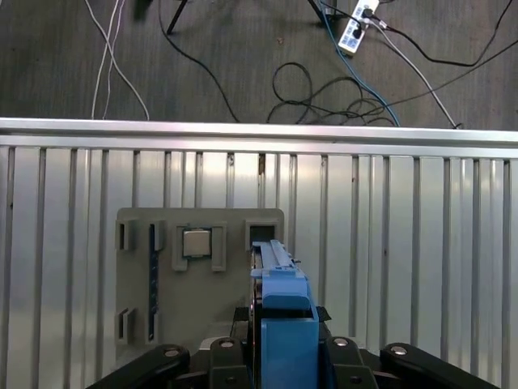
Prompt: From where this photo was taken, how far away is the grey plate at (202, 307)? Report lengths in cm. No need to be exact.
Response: 40

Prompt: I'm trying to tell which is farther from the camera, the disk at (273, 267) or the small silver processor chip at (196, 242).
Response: small silver processor chip

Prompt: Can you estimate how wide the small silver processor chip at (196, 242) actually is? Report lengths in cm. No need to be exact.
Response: 3

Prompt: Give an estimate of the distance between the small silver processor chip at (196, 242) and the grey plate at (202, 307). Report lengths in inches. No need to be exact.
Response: 3

